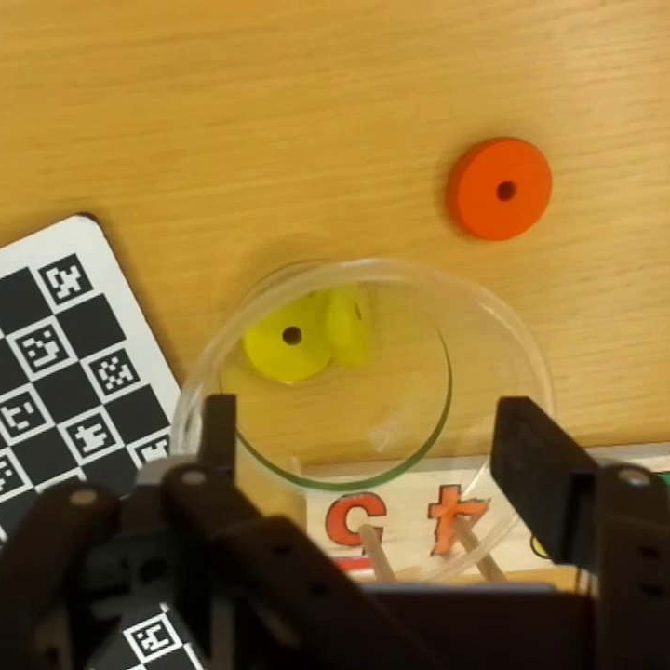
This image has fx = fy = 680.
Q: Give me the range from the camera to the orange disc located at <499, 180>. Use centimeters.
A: 24.9 cm
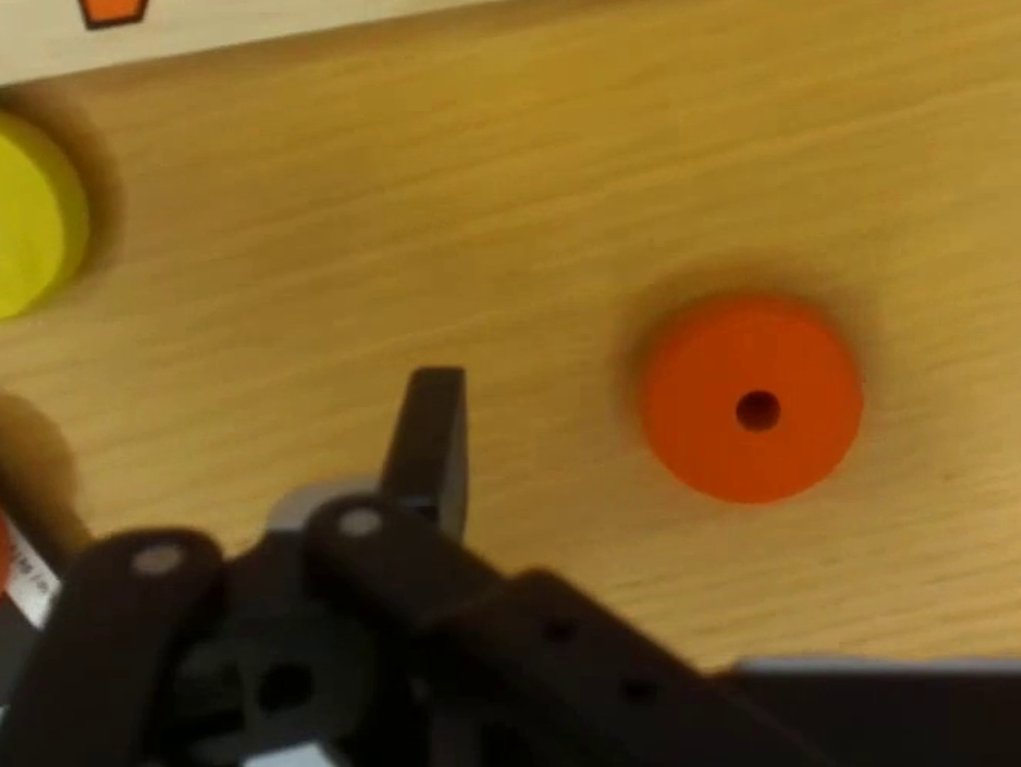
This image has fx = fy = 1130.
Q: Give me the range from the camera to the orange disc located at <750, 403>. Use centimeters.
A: 19.5 cm
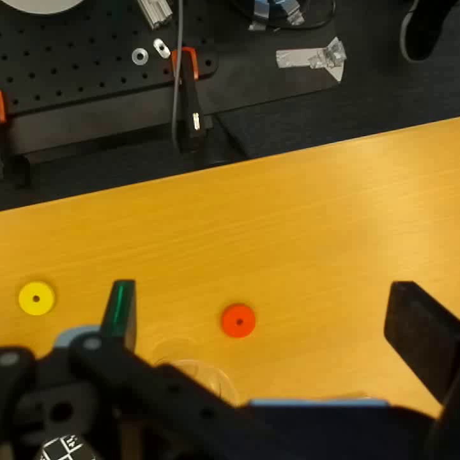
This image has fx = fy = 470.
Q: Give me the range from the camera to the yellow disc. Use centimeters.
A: 49.9 cm
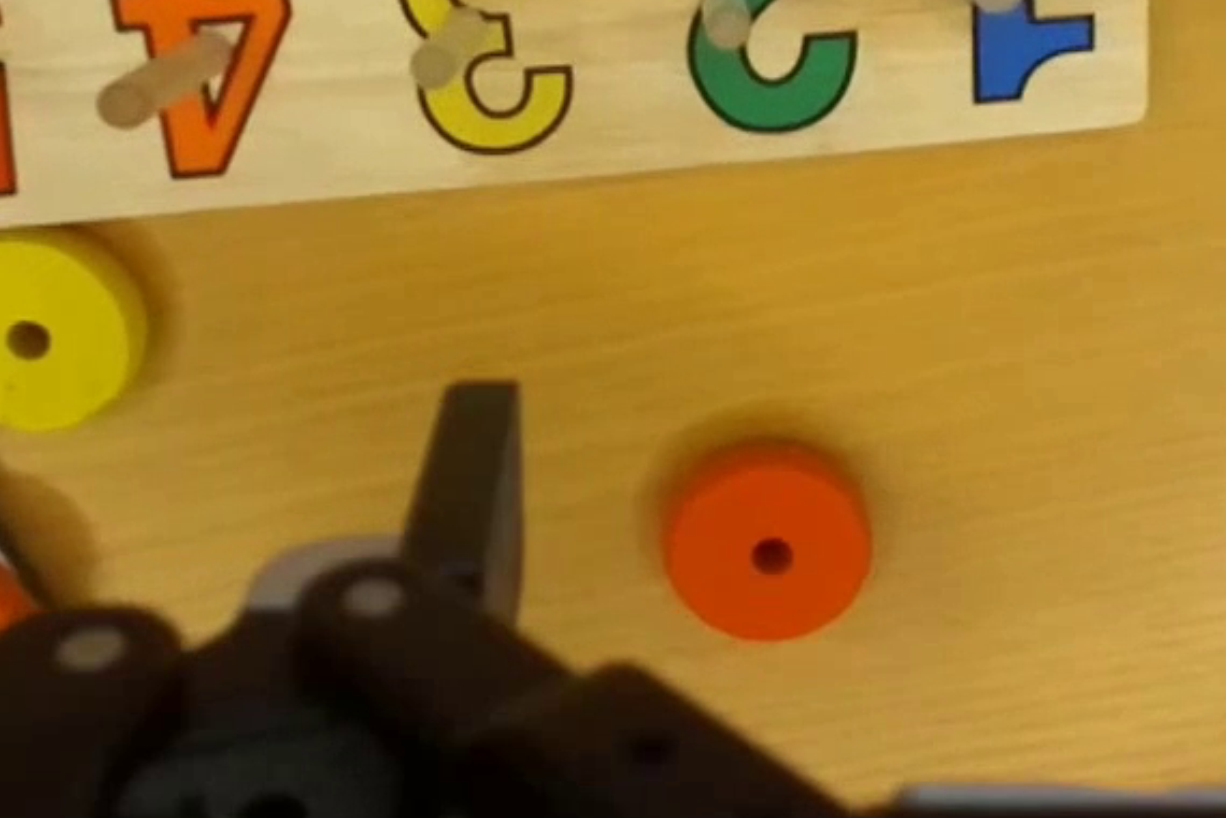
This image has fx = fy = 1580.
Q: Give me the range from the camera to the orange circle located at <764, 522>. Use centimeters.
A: 27.7 cm
